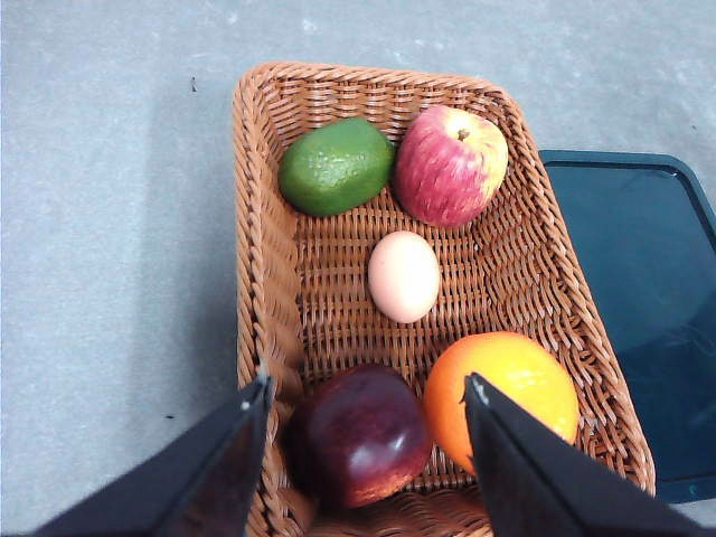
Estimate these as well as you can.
Of the orange and the basket, the camera is farther from the basket.
The true width of the red apple at (451, 167) is 67 mm.
